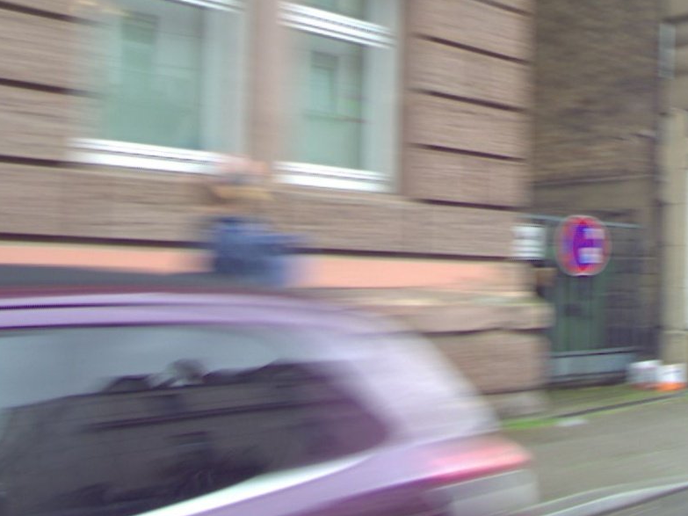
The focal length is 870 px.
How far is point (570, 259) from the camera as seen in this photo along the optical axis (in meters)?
8.56

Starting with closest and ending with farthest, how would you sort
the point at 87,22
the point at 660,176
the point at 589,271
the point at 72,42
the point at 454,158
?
the point at 72,42, the point at 87,22, the point at 454,158, the point at 589,271, the point at 660,176

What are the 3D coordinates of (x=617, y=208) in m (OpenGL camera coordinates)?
(3.13, 0.55, -9.68)

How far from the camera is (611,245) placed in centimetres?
970

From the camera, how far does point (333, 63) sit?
6845mm

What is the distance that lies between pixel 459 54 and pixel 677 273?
151 inches

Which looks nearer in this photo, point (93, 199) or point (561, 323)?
point (93, 199)

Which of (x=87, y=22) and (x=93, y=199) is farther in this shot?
(x=87, y=22)

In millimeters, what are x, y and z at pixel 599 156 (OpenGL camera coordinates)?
(3043, 1165, -10049)

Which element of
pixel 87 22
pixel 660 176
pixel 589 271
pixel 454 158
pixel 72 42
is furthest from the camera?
pixel 660 176

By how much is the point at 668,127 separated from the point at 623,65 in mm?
1077

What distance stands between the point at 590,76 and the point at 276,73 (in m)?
5.61

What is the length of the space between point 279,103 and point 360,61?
1.33 metres

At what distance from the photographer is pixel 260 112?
5.85 metres

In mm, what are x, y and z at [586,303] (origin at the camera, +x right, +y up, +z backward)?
(2572, -465, -8992)

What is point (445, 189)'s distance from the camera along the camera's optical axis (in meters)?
6.62

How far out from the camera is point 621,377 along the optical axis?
947 cm

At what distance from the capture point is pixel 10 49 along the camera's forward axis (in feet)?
16.2

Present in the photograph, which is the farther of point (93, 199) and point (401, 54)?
point (401, 54)

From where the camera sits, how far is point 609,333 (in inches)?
362

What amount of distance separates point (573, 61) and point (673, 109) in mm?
1698

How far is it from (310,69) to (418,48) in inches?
33.0

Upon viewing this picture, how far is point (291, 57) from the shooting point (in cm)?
615
